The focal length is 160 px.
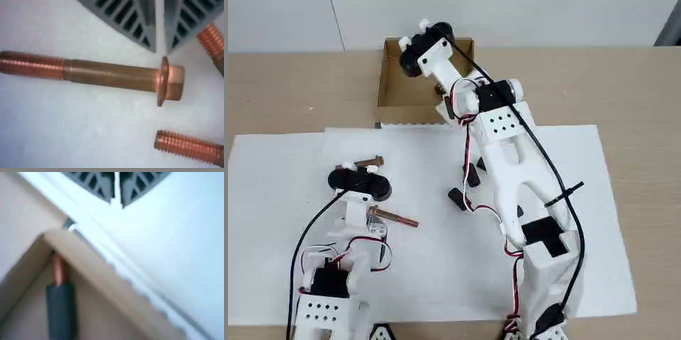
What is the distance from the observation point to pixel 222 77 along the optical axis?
0.157m
